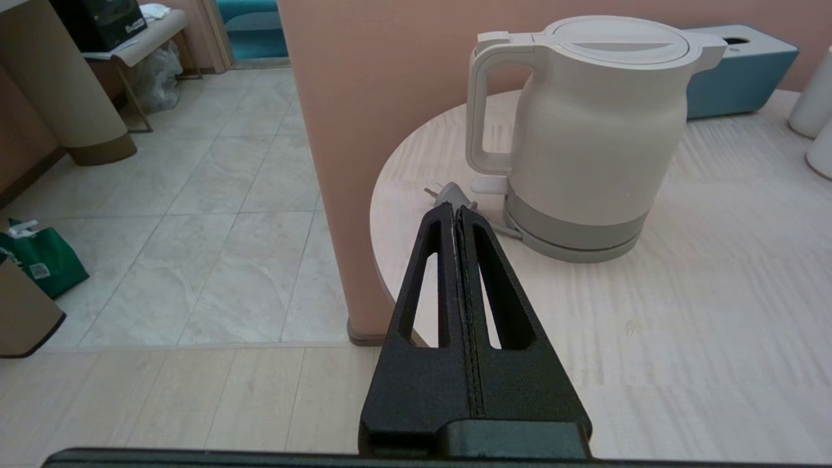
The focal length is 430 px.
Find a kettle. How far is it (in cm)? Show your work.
Pixel: (585, 130)
Endpoints: (466, 111), (673, 154)
Apparent span = √((673 − 466)² + (154 − 111)²) = 211 px
Actual span ≈ 17.8 cm
Distance = focal length × actual span / apparent span = 430 × 17.8 / 211 = 36.3 cm
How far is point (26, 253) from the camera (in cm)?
133.6
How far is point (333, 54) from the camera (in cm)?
67.7
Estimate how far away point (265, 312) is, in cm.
130.0
